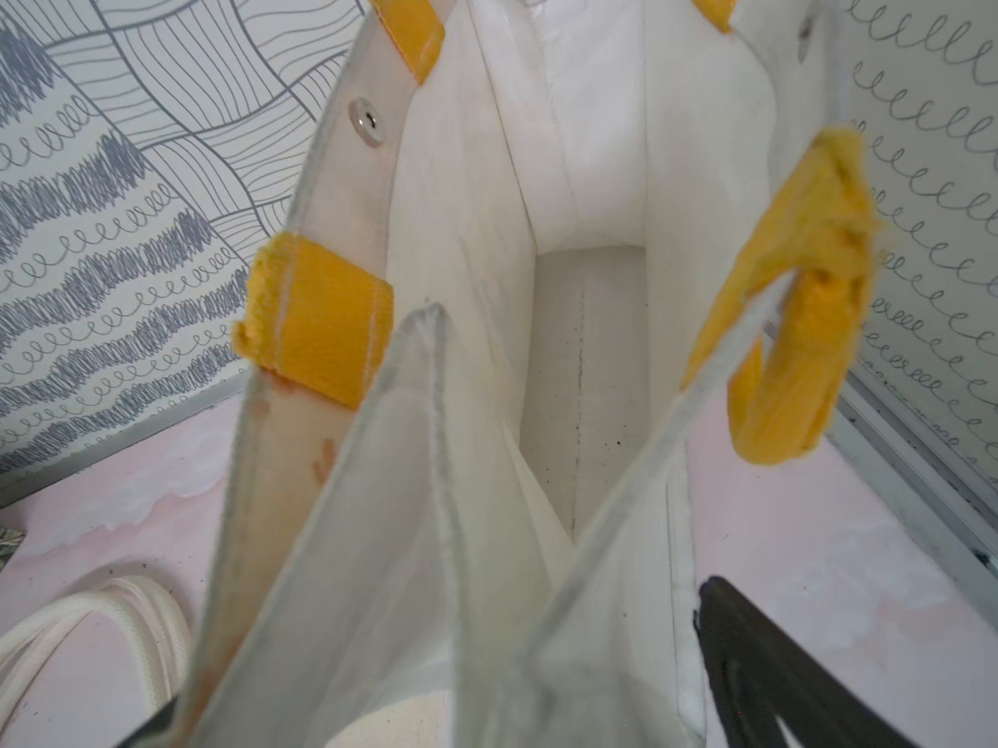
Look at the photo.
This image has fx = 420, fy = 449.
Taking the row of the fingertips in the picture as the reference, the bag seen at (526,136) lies above it.
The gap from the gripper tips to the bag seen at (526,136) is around 0.249 metres.
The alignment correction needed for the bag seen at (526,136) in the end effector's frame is 0.013 metres right and 0.091 metres up.
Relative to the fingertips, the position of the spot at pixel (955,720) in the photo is lower.
